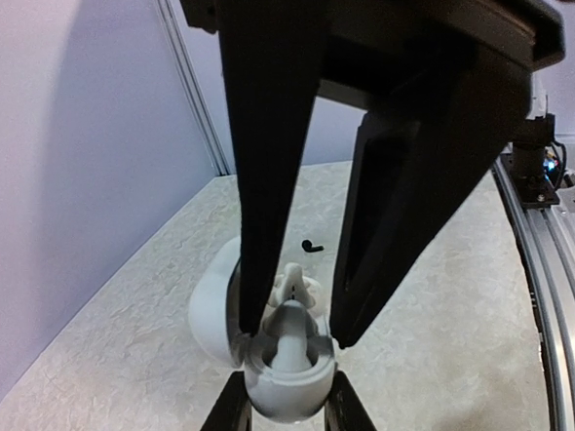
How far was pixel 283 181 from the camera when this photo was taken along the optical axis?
61 mm

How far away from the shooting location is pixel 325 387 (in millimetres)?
75

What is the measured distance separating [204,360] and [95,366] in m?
0.183

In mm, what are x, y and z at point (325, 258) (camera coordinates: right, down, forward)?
(54, 63, 477)

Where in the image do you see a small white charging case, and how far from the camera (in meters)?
[285,401], 0.072 meters

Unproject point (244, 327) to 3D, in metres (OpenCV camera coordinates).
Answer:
(-0.011, 0.027, 0.077)

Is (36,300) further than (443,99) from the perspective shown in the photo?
Yes

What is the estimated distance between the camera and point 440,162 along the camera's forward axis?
6.0cm

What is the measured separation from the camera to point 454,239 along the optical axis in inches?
16.68

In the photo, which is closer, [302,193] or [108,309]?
[108,309]

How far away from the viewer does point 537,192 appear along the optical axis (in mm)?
427

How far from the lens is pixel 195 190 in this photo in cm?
88.5

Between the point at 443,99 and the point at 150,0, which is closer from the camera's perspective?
the point at 443,99

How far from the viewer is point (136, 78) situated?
0.697 m

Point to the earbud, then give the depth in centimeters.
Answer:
(296, 284), 10.4 centimeters

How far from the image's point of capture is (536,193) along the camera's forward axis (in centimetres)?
42.6

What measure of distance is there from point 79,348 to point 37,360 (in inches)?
4.20

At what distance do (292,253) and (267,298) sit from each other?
43.8 cm

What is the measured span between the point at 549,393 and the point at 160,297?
0.532 metres
